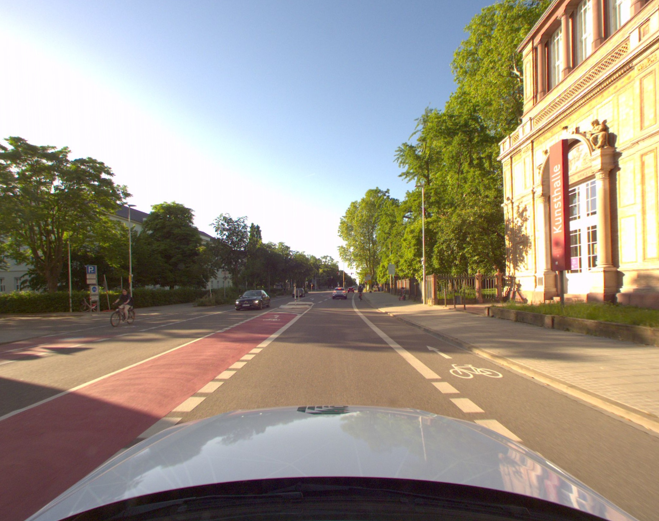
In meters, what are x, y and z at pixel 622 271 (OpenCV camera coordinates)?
(11.67, 0.48, 12.93)

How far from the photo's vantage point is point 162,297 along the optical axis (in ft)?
98.9

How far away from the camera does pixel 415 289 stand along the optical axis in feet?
91.7

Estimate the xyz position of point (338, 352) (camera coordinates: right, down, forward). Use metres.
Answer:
(0.18, 2.08, 7.01)

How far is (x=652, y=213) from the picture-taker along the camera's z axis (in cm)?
1184

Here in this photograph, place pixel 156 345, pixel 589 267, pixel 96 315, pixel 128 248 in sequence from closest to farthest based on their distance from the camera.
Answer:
pixel 156 345 < pixel 589 267 < pixel 96 315 < pixel 128 248

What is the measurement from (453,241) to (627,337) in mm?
14287

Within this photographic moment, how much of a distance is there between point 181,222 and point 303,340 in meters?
39.3

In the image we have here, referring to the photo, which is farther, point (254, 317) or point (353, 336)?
point (254, 317)

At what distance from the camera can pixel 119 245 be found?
89.3ft

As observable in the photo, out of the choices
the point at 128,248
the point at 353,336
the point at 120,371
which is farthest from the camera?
the point at 128,248

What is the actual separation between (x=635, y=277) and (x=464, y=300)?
890cm

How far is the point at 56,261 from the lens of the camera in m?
26.5

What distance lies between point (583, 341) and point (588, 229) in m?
10.7

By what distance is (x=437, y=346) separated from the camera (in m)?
7.59

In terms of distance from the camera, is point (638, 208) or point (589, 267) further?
point (589, 267)

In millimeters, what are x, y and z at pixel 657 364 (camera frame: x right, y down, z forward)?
(5345, 1680, 5184)

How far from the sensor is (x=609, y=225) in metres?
13.4

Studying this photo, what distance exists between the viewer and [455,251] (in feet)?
71.2

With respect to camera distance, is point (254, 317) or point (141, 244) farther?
point (141, 244)

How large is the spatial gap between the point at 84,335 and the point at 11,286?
46.2 m

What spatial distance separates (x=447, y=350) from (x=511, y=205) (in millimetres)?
17302

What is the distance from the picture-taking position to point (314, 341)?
27.6ft
